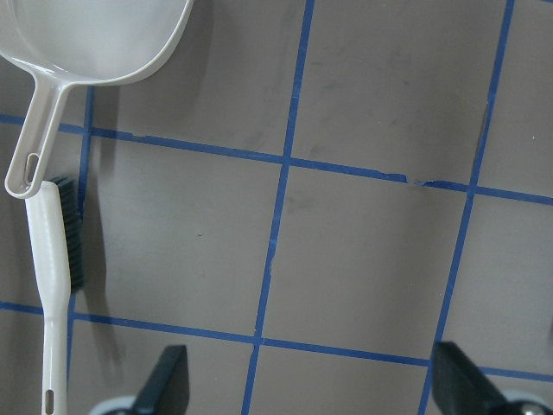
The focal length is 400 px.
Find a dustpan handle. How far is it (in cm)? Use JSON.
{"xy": [29, 160], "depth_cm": 40.3}
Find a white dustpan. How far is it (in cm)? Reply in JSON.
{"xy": [72, 43], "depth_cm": 46.9}
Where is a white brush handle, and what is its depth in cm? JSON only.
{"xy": [45, 215], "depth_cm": 43.9}
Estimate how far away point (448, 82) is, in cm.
48.3
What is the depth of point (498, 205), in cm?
50.5
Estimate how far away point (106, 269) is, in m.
0.51
